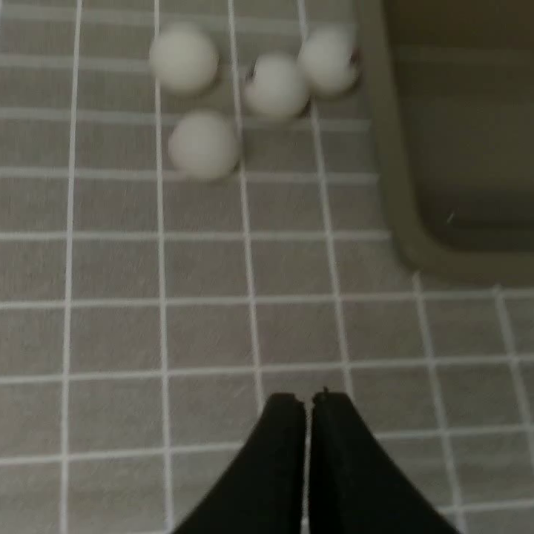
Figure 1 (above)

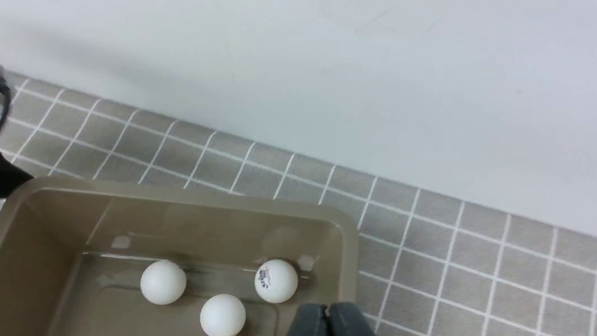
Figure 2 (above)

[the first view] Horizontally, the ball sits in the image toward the left.
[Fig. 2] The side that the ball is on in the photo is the left.
